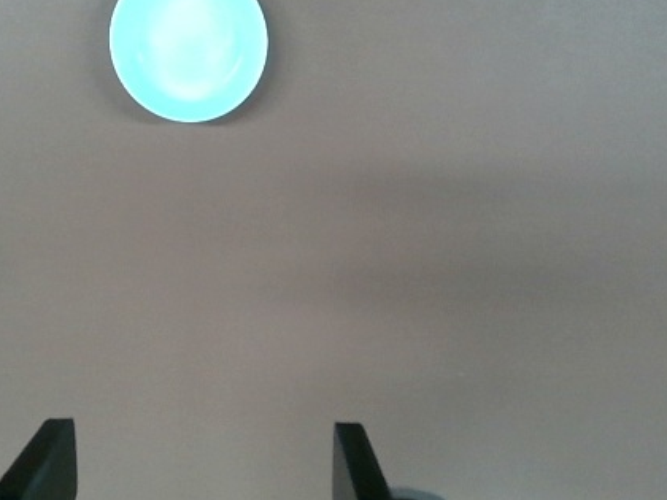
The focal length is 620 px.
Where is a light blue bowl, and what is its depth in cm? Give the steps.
Position in the image: (189, 40)
Edges: (110, 40), (267, 40)
Size in the image = 267 - 110 = 157 px
Real size ≈ 12.2 cm
Depth = focal length * real size / size in the image = 620 * 12.2 / 157 = 48.2 cm
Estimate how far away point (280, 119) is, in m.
0.53
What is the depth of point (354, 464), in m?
0.13
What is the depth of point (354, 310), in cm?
58.5
